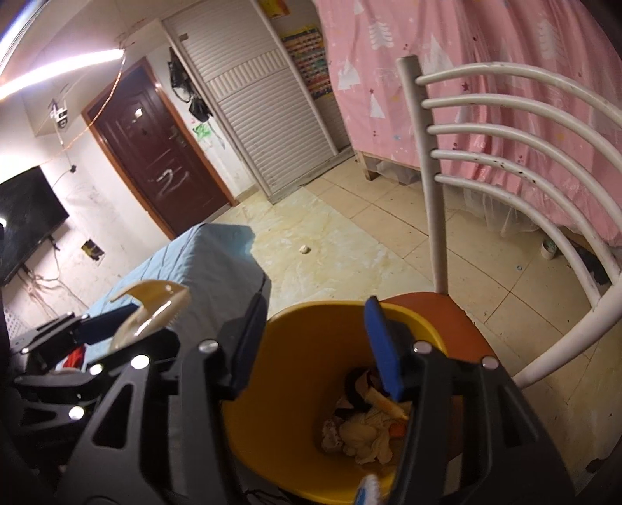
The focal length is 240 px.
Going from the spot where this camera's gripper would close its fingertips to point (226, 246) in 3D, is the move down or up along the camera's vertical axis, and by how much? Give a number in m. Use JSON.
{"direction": "up", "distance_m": 0.034}

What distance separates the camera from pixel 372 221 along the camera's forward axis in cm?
137.8

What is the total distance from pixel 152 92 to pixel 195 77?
0.844 m

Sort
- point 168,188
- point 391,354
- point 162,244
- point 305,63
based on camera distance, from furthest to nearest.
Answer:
point 162,244 > point 168,188 > point 305,63 > point 391,354

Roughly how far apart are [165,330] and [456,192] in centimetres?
121.6

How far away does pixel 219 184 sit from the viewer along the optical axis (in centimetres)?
238.8

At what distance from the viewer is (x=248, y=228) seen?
1.475 ft

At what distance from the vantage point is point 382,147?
1289mm

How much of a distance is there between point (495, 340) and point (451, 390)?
2.878 feet

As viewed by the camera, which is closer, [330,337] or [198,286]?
[198,286]

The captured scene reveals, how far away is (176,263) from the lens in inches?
10.45

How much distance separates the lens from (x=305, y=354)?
1.034 ft

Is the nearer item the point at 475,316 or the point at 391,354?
the point at 391,354

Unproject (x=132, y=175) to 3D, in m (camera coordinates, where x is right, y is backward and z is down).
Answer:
(-1.962, -1.947, -0.750)

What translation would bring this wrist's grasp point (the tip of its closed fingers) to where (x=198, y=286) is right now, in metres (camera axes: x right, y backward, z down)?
(-0.135, -0.121, 0.011)

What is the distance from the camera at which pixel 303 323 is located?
0.949ft

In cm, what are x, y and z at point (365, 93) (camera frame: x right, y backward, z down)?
(28.2, -112.8, -84.9)

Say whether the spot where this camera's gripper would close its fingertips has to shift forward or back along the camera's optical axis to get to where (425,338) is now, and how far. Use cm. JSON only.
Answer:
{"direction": "forward", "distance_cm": 7.4}

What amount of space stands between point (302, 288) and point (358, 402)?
928 millimetres

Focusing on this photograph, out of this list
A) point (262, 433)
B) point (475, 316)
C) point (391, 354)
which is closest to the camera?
point (391, 354)

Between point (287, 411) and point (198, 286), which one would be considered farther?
point (287, 411)

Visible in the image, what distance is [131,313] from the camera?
12.9cm

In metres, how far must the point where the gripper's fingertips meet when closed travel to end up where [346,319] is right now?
0.159

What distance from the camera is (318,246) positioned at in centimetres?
143.5

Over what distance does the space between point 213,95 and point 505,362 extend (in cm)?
230.5

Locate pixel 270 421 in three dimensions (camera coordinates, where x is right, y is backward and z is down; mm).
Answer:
(-60, -254, 236)

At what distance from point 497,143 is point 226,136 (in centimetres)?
185.5
